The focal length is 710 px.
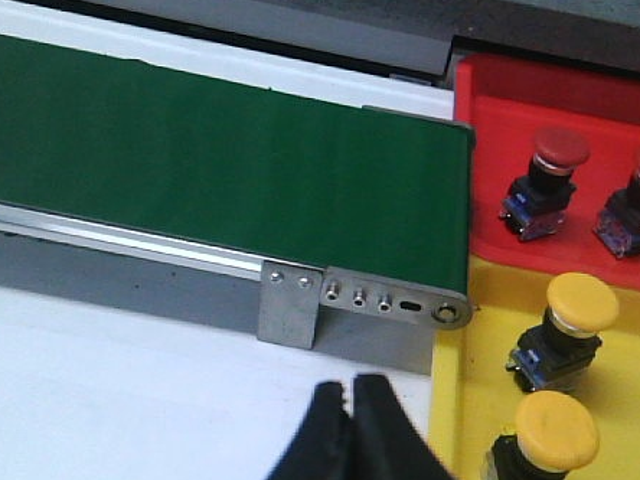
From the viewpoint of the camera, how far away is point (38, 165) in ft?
1.326

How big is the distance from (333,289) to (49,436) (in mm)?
161

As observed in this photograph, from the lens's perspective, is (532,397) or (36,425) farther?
(36,425)

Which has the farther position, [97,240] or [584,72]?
[584,72]

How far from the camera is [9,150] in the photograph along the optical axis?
16.11 inches

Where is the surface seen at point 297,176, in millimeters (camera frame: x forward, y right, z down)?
(422, -13, -38)

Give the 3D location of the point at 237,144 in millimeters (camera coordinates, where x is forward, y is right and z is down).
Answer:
(436, -51, -58)

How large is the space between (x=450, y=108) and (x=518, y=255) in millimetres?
203

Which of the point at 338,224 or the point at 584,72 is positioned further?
the point at 584,72

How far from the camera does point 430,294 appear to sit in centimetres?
37.1

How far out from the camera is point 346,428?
0.094 m

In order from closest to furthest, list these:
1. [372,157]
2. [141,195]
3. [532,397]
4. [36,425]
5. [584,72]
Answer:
[532,397] < [36,425] < [141,195] < [372,157] < [584,72]

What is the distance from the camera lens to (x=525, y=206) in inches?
19.14

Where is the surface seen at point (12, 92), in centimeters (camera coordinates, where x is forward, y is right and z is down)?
(44.6, -18.8, -9.0)

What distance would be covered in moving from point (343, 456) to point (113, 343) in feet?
1.135

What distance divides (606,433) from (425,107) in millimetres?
315

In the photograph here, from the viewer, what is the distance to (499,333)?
44.3 centimetres

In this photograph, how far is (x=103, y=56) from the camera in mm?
483

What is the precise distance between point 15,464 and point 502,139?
0.426 meters

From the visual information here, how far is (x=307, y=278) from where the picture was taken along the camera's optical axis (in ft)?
1.235

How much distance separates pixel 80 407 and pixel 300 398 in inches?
4.58

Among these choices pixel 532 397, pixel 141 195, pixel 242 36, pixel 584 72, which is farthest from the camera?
pixel 242 36

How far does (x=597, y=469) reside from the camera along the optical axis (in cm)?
38.3
